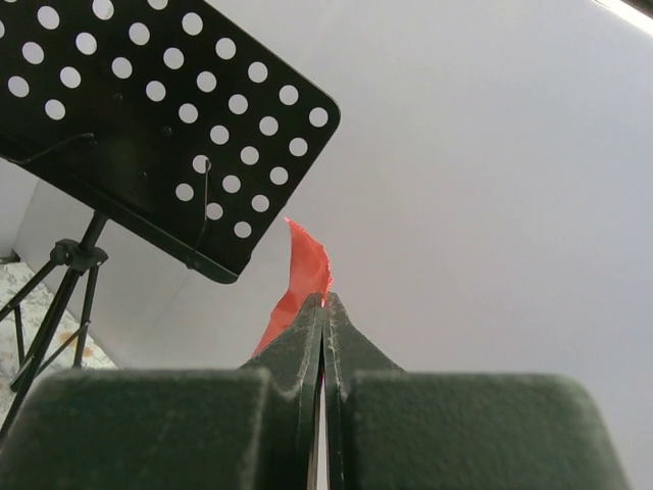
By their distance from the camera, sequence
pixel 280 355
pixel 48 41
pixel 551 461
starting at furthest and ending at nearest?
pixel 48 41, pixel 280 355, pixel 551 461

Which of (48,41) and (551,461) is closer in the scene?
(551,461)

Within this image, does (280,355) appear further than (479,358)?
No

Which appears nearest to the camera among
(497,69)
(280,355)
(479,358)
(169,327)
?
(280,355)

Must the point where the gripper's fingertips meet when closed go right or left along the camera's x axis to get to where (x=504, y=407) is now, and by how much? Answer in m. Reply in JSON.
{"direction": "right", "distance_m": 0.016}

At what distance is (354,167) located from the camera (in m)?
0.63

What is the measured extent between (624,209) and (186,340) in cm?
75.0

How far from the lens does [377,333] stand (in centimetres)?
65.0

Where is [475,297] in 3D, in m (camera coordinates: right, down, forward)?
(0.221, 0.071, 0.592)

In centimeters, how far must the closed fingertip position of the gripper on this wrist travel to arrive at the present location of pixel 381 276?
49.7

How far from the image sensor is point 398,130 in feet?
1.98

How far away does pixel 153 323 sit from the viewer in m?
0.81

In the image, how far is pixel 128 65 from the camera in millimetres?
451

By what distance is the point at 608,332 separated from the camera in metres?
0.54

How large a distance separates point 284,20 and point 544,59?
39.5cm

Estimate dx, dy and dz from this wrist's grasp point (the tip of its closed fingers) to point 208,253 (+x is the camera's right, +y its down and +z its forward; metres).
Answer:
(-0.154, -0.014, 0.377)

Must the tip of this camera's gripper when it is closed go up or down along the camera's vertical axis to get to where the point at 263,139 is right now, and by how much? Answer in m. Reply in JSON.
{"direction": "up", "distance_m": 0.153}

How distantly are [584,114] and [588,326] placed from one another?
283mm

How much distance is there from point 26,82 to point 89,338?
22.66 inches

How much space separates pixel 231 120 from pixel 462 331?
0.44 m

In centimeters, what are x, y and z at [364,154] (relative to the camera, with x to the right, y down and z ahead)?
(5.9, -14.8, 62.5)

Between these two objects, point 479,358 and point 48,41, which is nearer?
point 48,41

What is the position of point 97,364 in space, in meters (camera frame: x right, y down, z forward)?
(-0.469, 0.236, 0.812)

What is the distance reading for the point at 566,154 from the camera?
529 mm

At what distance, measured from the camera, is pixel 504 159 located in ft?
1.83

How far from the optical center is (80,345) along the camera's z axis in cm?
71.4

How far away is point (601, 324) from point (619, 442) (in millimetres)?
169
